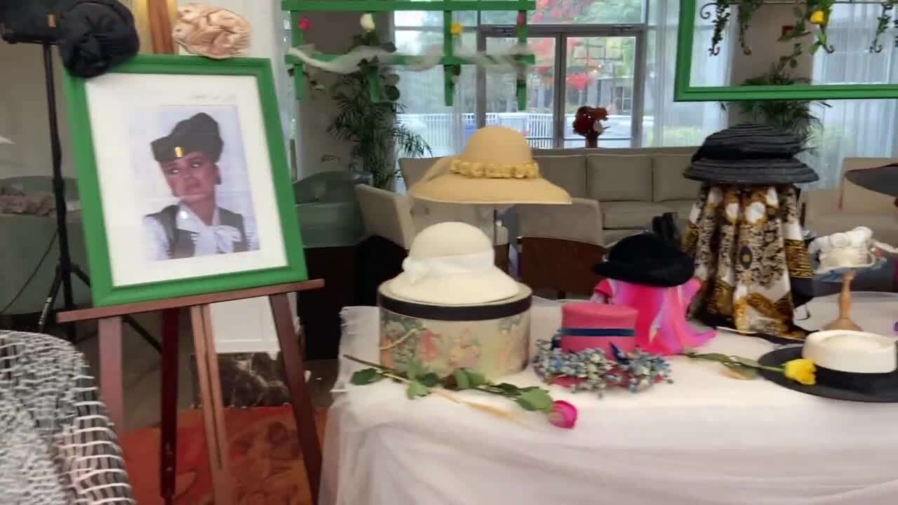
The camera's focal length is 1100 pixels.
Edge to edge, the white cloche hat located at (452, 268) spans 0.28 m.
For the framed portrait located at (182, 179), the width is 0.55 m.
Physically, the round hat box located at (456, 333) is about 0.35 m in length.
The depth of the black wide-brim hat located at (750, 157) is 2.90 m.
